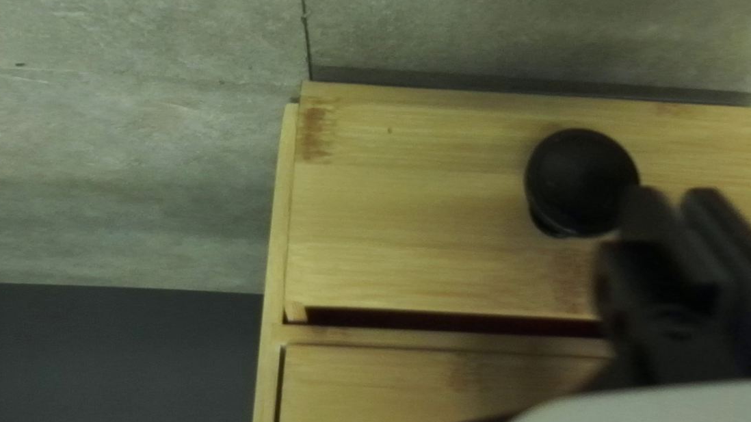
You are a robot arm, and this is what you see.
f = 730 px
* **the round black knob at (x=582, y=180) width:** 3 centimetres
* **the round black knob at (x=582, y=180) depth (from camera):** 20 centimetres
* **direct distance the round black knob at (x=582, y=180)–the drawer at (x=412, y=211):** 5 centimetres
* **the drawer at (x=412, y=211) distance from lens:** 22 centimetres
